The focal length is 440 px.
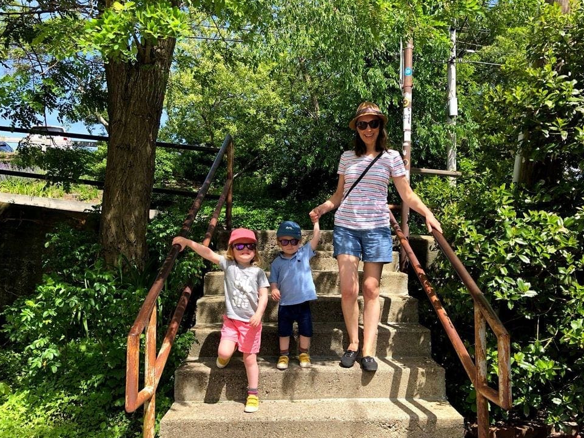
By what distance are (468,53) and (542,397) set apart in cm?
1558

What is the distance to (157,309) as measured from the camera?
11.8 feet

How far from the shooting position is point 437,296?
3.47 m

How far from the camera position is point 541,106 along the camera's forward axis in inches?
116

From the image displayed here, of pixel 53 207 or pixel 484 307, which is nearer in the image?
pixel 484 307

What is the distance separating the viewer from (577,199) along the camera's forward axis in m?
3.00

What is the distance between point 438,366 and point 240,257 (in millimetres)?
1605

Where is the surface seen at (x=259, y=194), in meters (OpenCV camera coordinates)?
(-0.76, -0.58, 10.54)

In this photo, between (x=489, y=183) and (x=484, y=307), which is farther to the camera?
(x=489, y=183)

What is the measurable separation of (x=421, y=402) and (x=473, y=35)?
52.0ft

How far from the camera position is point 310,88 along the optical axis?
1069 cm

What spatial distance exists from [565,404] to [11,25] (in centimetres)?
628

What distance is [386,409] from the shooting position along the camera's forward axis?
284cm

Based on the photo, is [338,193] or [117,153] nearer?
[338,193]

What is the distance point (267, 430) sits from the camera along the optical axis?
2703 millimetres

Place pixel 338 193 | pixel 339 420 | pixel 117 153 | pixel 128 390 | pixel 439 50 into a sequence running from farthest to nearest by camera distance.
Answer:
pixel 439 50
pixel 117 153
pixel 338 193
pixel 339 420
pixel 128 390

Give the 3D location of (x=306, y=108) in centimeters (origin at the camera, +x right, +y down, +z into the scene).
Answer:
(36, -270, 1088)

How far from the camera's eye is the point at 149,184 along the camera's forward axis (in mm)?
4271

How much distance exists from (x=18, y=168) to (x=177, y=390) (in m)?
5.67

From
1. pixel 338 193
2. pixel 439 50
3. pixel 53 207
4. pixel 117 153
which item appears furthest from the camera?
pixel 439 50

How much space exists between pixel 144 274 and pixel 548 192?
11.0ft

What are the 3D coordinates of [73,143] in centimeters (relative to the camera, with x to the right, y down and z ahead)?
(-306, -106, 625)

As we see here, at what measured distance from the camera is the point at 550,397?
280 cm
